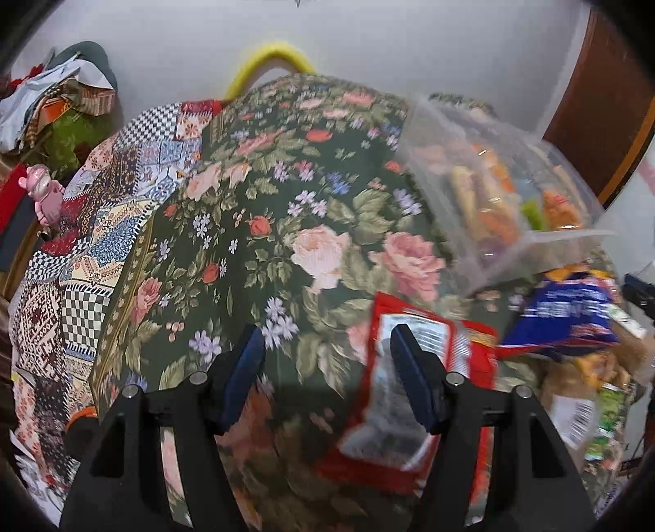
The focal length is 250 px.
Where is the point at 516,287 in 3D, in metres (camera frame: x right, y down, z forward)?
(0.158, 0.020, 0.168)

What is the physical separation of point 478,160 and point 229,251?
18.8 cm

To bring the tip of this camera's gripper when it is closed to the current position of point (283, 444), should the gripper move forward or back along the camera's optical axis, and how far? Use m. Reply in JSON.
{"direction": "back", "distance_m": 0.023}

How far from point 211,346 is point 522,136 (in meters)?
0.394

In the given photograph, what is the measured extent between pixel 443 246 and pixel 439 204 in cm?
3.4

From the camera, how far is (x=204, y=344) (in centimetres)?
16.1

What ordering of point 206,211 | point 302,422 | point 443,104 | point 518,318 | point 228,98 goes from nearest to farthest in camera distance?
point 302,422, point 518,318, point 443,104, point 206,211, point 228,98

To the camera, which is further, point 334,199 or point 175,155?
point 175,155

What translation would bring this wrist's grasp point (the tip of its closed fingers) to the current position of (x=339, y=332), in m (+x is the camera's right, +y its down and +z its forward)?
(0.007, 0.006, 0.017)

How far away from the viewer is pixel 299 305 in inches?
5.92

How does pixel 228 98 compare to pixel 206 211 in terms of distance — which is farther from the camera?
pixel 228 98

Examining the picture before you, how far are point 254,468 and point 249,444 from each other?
1.7 cm

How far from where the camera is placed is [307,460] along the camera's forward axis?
0.100 meters

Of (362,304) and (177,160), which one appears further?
(177,160)

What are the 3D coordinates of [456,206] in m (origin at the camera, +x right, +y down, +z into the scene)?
(0.092, -0.042, 0.162)

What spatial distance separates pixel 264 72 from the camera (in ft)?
3.138

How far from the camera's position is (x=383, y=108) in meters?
0.297

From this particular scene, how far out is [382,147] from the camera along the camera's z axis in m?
0.248

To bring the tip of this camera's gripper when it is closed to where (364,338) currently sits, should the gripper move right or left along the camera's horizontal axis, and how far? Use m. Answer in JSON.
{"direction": "right", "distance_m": 0.022}

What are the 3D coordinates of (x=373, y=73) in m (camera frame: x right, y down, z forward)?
(0.243, -1.036, 1.059)

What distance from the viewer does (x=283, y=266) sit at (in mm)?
162

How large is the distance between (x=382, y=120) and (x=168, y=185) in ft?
1.771

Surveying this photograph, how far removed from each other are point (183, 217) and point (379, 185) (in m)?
0.206

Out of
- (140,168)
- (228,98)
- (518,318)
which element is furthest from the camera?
(228,98)

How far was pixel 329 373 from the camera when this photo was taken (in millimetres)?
132

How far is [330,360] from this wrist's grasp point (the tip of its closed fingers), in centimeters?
2.1

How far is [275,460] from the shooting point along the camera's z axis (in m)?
0.107
